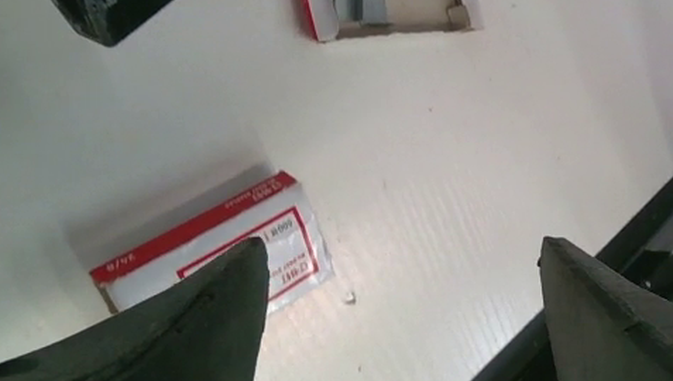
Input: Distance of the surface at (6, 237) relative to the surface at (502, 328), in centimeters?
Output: 20.2 cm
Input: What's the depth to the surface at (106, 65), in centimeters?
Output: 19.1 cm
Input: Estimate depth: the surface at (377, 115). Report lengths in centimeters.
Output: 24.0 cm
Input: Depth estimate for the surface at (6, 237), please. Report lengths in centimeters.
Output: 18.0 cm
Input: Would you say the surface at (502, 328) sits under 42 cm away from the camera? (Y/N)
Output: Y
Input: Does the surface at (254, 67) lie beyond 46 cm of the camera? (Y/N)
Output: N
